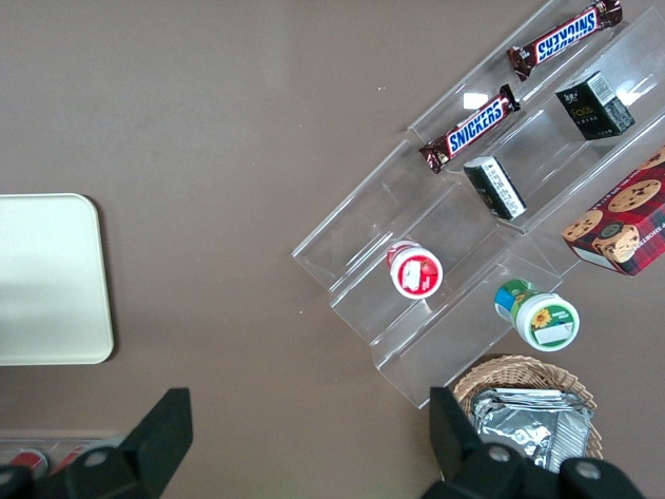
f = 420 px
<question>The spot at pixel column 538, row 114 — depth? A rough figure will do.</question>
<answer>0.55 meters.</answer>
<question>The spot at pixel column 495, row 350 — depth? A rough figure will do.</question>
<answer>0.62 meters.</answer>
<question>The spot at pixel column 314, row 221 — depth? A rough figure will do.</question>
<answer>0.59 meters.</answer>
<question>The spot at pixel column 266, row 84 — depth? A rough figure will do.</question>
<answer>0.56 meters.</answer>
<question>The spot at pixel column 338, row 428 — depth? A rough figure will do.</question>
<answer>0.65 meters.</answer>
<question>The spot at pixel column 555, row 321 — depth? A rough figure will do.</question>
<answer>0.37 meters.</answer>
